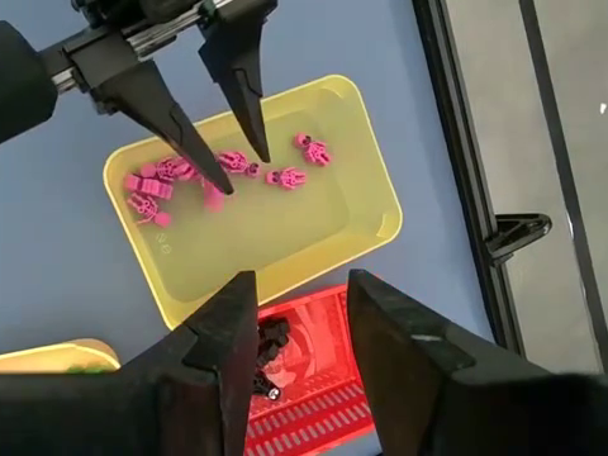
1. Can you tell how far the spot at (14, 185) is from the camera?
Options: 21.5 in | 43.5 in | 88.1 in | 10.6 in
10.6 in
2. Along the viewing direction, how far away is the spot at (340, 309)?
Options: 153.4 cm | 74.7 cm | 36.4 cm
36.4 cm
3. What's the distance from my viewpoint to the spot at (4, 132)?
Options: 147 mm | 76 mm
147 mm
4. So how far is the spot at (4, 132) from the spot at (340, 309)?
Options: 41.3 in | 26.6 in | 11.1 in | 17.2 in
11.1 in
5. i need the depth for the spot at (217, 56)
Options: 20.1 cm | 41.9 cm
20.1 cm
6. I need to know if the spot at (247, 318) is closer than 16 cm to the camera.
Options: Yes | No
Yes
